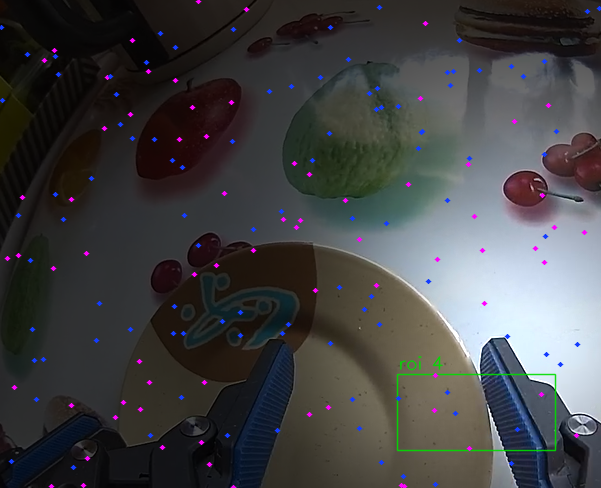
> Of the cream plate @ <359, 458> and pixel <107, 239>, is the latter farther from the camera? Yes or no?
Yes.
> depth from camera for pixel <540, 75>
166 mm.
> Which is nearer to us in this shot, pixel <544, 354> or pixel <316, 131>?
Pixel <544, 354>.
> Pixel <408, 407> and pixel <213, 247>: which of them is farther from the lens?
Pixel <213, 247>.
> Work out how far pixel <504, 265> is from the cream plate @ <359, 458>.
89 mm.
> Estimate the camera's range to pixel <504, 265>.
136 mm.
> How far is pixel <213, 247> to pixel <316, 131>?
78 mm.
